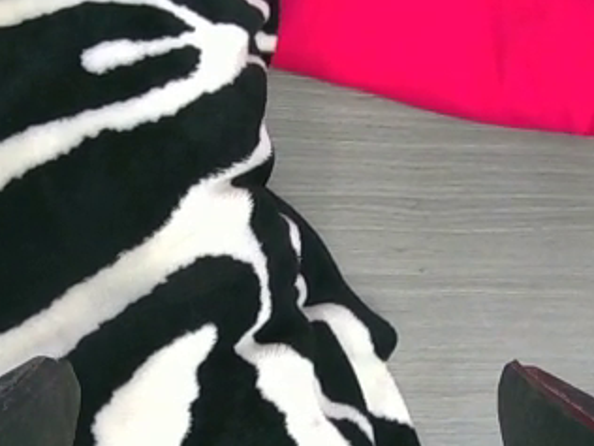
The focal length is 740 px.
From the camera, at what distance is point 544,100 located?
43.5cm

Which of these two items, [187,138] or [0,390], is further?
[187,138]

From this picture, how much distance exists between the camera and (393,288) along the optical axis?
0.437 meters

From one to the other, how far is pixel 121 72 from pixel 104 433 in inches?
5.14

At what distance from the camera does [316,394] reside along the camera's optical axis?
1.103ft

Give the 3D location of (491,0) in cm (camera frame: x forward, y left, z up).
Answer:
(43.2, -11.1, 12.6)

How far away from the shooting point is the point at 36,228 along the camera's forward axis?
0.253 m

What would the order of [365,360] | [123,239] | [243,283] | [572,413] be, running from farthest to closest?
[365,360]
[243,283]
[123,239]
[572,413]

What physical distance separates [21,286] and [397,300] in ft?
0.795

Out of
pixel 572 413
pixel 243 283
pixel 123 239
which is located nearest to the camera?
pixel 572 413

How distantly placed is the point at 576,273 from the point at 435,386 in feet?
0.370

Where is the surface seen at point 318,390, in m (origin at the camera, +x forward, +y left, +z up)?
(0.342, -0.010, -0.079)

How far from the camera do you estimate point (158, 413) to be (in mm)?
274

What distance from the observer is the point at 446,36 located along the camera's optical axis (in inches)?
16.92

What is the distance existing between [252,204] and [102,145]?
70 millimetres

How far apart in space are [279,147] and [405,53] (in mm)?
89

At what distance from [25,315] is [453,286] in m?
0.267

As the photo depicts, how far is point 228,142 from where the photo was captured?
11.50 inches

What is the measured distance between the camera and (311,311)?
39.1 cm

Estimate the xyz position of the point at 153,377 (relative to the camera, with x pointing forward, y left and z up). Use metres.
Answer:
(0.267, 0.053, -0.057)

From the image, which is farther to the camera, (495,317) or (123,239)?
(495,317)

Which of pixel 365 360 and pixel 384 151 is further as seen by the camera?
pixel 384 151

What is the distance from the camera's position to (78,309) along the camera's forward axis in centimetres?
25.8
